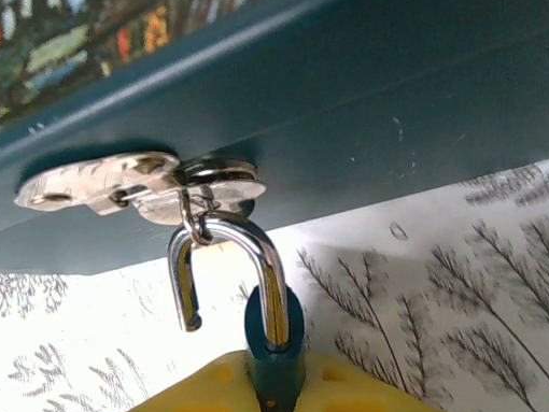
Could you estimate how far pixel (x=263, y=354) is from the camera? ~7cm
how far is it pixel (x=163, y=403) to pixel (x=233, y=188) ~4cm
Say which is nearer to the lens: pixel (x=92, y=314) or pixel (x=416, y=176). pixel (x=416, y=176)
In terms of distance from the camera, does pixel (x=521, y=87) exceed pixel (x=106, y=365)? no
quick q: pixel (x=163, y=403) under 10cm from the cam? yes
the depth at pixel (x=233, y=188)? ~7cm
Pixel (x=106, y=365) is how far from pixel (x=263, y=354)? ~8cm
